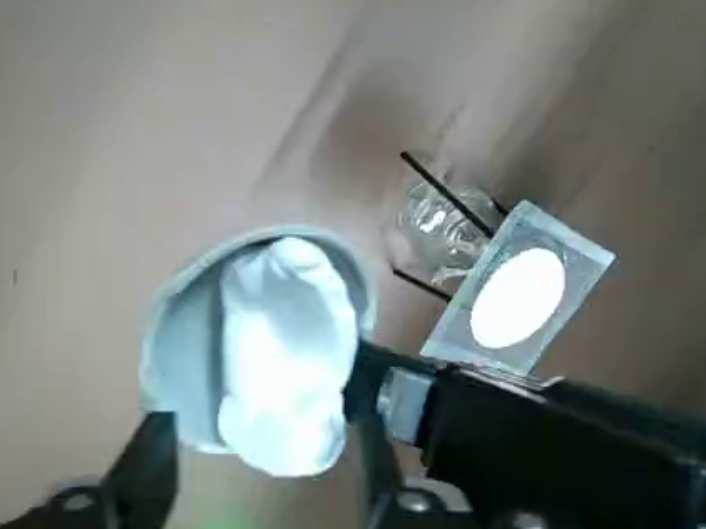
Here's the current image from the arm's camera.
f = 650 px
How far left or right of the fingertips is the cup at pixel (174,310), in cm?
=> Left: 2.9 centimeters
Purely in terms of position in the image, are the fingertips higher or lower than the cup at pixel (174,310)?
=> Lower
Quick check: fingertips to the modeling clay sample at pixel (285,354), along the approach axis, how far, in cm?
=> 2.3 centimeters
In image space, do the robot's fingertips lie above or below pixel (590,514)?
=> Above
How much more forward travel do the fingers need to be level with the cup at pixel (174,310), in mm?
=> 35 millimeters
